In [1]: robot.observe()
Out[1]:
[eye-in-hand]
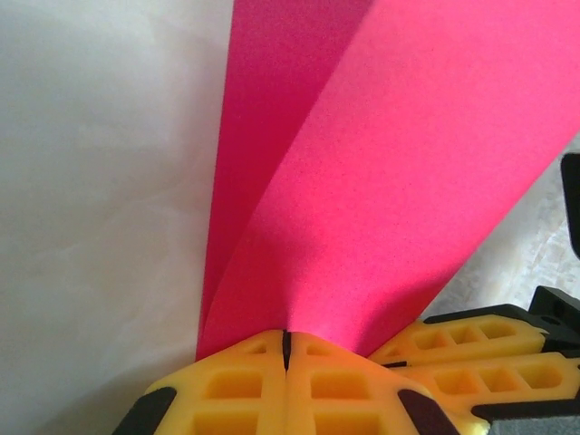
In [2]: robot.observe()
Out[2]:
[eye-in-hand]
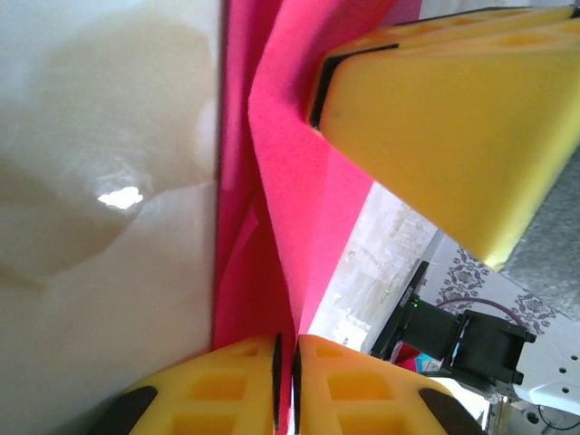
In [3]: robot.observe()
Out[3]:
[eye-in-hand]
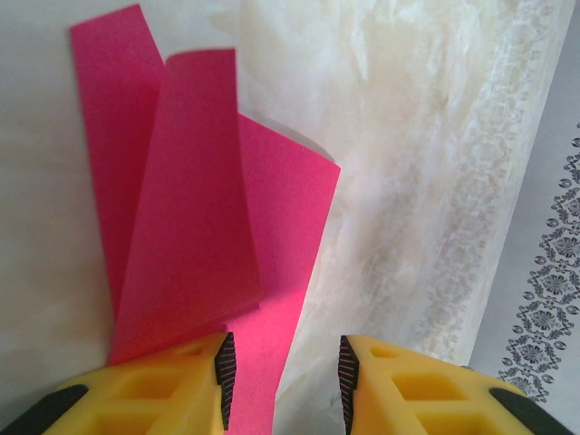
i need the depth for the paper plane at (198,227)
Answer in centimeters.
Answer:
8 centimeters
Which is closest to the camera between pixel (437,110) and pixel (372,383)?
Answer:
pixel (372,383)
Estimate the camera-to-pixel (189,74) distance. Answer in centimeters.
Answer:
7 centimeters
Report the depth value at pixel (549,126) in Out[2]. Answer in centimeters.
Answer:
5 centimeters
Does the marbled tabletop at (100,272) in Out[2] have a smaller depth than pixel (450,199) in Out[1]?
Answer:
yes
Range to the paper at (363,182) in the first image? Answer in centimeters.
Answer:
8 centimeters
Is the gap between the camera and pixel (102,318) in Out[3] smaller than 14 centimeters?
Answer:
yes
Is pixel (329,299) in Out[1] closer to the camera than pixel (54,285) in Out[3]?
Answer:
no
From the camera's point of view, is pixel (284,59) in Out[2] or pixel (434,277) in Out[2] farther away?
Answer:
pixel (434,277) in Out[2]
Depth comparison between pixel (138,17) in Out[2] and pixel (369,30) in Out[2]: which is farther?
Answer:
pixel (369,30) in Out[2]
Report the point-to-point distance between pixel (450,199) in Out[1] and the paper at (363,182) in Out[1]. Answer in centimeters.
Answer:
4 centimeters
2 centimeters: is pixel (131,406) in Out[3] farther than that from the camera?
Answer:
yes
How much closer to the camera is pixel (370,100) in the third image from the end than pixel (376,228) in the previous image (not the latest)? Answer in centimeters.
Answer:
11 centimeters
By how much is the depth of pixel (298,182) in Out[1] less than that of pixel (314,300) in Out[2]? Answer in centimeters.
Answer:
6 centimeters
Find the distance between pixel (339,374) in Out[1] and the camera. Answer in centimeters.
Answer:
7 centimeters
